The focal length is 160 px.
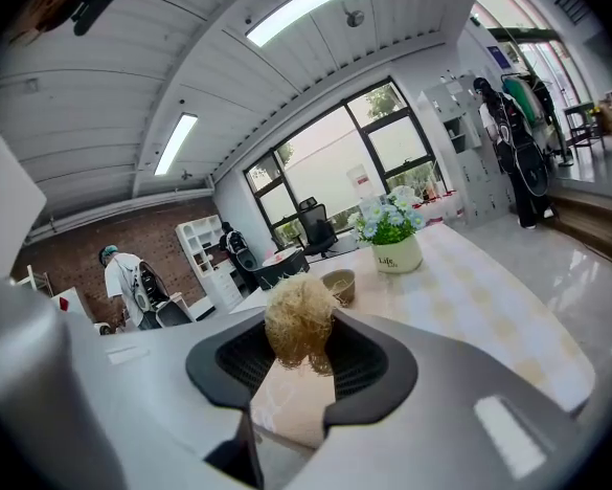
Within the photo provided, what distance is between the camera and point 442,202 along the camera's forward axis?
68.37 inches

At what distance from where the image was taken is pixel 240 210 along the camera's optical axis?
11.393ft

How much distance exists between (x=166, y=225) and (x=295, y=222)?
277.4 centimetres

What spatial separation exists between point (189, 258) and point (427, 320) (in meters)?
3.656

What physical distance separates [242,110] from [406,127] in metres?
2.657

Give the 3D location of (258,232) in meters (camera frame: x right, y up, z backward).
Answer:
(-1.065, 0.266, -3.461)

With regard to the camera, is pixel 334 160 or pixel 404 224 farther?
pixel 334 160

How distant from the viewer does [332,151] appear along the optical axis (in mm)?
2548

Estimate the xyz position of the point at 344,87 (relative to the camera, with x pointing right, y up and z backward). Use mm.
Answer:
(630, 2506, -1782)

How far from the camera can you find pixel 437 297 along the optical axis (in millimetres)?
227

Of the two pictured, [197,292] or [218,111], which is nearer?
[218,111]

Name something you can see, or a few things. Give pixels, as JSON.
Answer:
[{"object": "scrubber", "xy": [298, 321]}]

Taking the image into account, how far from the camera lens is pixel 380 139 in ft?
7.021

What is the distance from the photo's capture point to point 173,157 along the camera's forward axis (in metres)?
1.592

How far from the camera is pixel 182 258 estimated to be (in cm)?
279.6

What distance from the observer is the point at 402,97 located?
168.5cm

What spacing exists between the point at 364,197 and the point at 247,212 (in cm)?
253.1

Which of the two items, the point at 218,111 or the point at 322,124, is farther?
the point at 322,124
